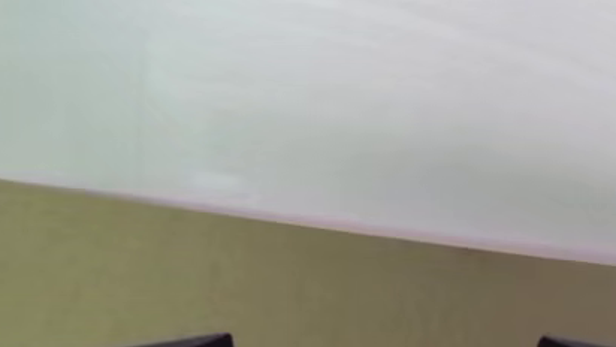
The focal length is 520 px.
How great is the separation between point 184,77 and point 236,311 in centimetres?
21.2

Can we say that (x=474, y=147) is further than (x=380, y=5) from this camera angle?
Yes

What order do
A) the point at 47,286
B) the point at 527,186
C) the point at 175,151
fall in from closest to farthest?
the point at 47,286 < the point at 175,151 < the point at 527,186

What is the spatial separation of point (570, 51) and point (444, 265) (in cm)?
27.0

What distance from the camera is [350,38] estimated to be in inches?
16.03

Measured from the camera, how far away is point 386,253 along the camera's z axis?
54.5cm

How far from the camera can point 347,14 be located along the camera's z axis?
1.285 ft

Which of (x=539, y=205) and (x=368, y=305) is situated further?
(x=539, y=205)

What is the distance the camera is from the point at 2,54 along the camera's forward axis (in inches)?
15.39

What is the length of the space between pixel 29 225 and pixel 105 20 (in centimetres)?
21.7

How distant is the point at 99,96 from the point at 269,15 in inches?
6.67

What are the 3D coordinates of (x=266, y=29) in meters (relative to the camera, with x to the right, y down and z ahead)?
(-0.034, -0.114, 0.399)

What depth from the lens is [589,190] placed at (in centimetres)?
55.3

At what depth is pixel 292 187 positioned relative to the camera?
529 mm

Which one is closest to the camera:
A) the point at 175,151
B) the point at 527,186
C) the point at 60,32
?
the point at 60,32

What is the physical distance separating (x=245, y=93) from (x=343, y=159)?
0.396ft

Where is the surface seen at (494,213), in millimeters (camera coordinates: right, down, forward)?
(215, 45, 573)

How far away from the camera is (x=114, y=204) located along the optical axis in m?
0.50

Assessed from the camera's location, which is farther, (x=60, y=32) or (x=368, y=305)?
(x=368, y=305)

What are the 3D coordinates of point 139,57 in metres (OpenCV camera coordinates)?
(-0.142, -0.097, 0.409)

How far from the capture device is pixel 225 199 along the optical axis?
53.1 cm

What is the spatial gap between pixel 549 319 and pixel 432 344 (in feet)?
0.54

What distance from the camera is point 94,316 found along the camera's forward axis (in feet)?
1.37
